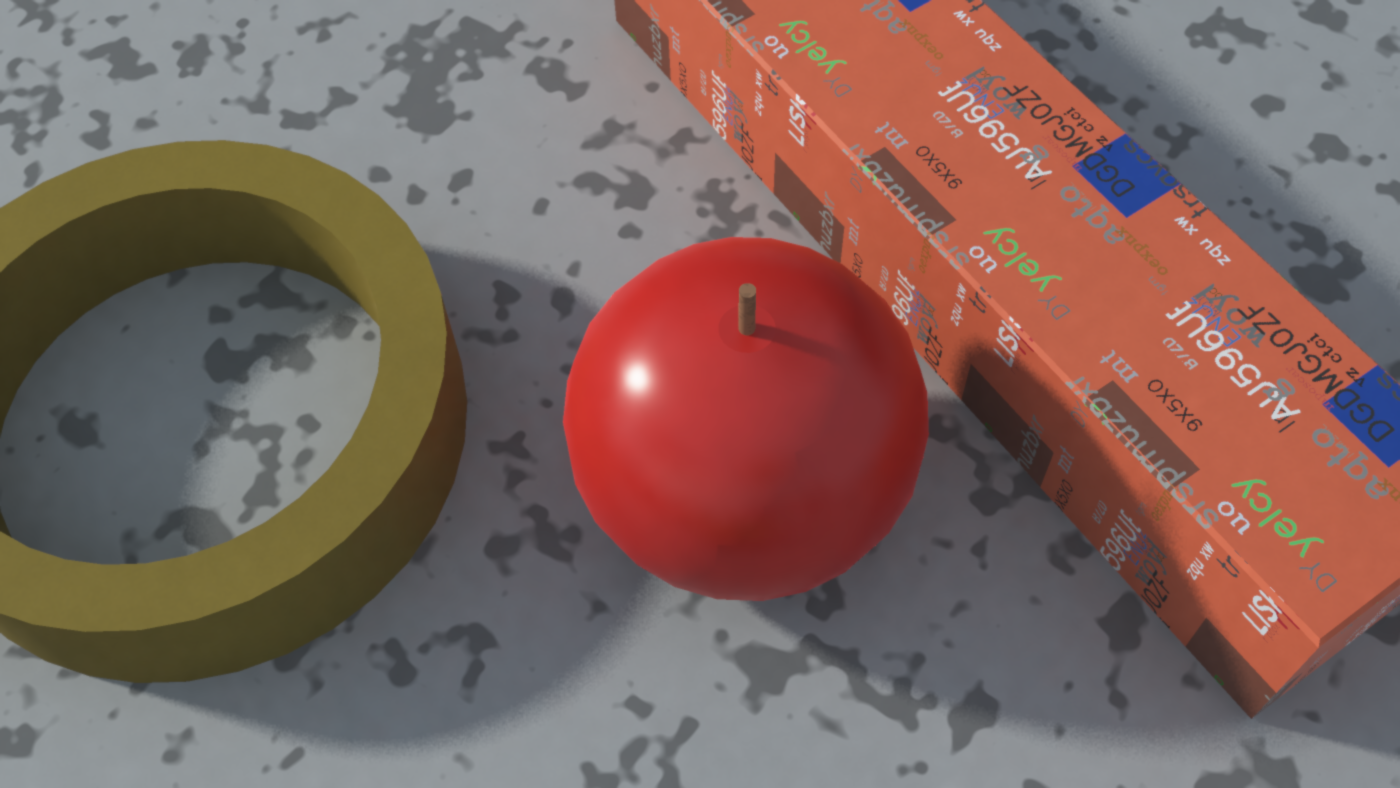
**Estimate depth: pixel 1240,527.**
0.231 metres.

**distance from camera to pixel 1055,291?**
0.253 metres.

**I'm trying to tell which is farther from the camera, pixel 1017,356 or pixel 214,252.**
Pixel 214,252.

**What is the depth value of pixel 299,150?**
0.316 metres.

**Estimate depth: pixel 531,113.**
0.320 metres.

